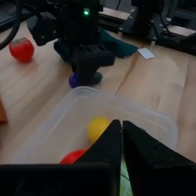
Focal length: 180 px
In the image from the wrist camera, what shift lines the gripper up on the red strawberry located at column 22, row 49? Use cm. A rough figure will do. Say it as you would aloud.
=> twenty centimetres left, three centimetres up
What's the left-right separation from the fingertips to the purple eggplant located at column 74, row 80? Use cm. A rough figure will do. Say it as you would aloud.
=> eight centimetres left
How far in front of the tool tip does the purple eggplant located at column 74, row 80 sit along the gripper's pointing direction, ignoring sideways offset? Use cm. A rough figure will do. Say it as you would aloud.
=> twenty-six centimetres
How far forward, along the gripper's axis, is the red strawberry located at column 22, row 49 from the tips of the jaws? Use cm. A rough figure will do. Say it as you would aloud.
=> thirty-two centimetres
